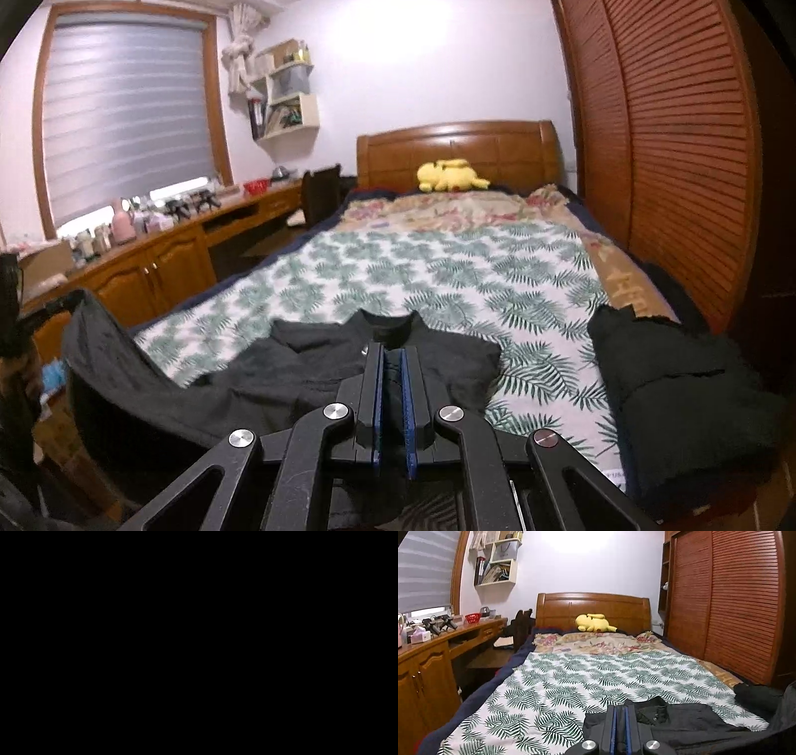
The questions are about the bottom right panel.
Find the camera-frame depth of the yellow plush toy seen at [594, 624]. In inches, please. 75.2 inches
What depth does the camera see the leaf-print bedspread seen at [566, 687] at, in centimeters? 76.4 centimeters
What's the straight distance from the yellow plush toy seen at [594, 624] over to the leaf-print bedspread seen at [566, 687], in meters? 1.276 meters
